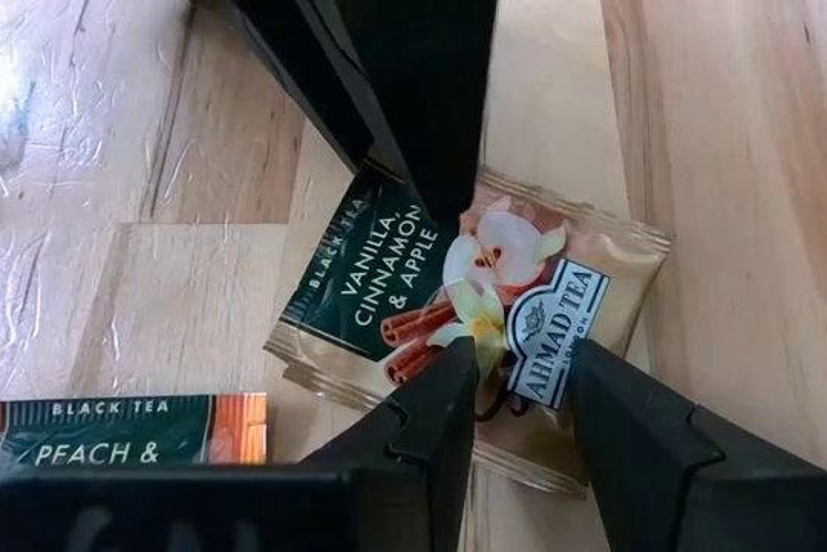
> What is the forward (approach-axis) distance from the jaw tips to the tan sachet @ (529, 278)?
0.5 cm
